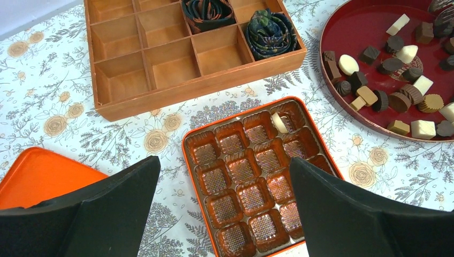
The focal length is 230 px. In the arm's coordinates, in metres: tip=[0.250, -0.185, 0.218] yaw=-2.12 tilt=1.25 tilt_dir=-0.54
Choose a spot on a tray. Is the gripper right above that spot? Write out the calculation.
Tray: pixel (159, 65)
Going straight down, the gripper lands at: (231, 193)
Error right in the picture ≈ -0.130 m
Error up in the picture ≈ 0.228 m
Picture right, in the arm's axes = (cos(yaw), sin(yaw)) = (cos(-2.12), sin(-2.12)) = (-0.522, -0.853)
Picture up, in the arm's axes = (-sin(yaw), cos(yaw)) = (0.853, -0.522)
Move = error right × picture right + error up × picture up = -0.130 × (-0.522, -0.853) + 0.228 × (0.853, -0.522) = (0.262, -0.008) m
New position = tip + move = (0.250, -0.185) + (0.262, -0.008) = (0.512, -0.193) m
Length of the move = √(0.262² + (-0.008)²) = 0.262 m
Lined up (within 0.02 m)? 0.262 ≥ 0.02, so no
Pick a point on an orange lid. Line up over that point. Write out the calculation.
Orange lid: pixel (44, 176)
Going straight down, the gripper lands at: (231, 193)
Error right in the picture ≈ -0.295 m
Error up in the picture ≈ 0.028 m
Picture right, in the arm's axes = (cos(yaw), sin(yaw)) = (cos(-2.12), sin(-2.12)) = (-0.522, -0.853)
Picture up, in the arm's axes = (-sin(yaw), cos(yaw)) = (0.853, -0.522)
Move = error right × picture right + error up × picture up = -0.295 × (-0.522, -0.853) + 0.028 × (0.853, -0.522) = (0.178, 0.237) m
New position = tip + move = (0.250, -0.185) + (0.178, 0.237) = (0.428, 0.052) m
Length of the move = √(0.178² + 0.237²) = 0.296 m
Already lined up (within 0.02 m)? 0.296 ≥ 0.02, so no
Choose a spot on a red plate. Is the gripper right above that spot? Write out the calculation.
Red plate: pixel (358, 23)
Going straight down, the gripper lands at: (231, 193)
Error right in the picture ≈ 0.247 m
Error up in the picture ≈ 0.315 m
Picture right, in the arm's axes = (cos(yaw), sin(yaw)) = (cos(-2.12), sin(-2.12)) = (-0.522, -0.853)
Picture up, in the arm's axes = (-sin(yaw), cos(yaw)) = (0.853, -0.522)
Move = error right × picture right + error up × picture up = 0.247 × (-0.522, -0.853) + 0.315 × (0.853, -0.522) = (0.140, -0.375) m
New position = tip + move = (0.250, -0.185) + (0.140, -0.375) = (0.390, -0.560) m
Length of the move = √(0.140² + (-0.375)²) = 0.400 m
Lined up (within 0.02 m)? 0.400 ≥ 0.02, so no
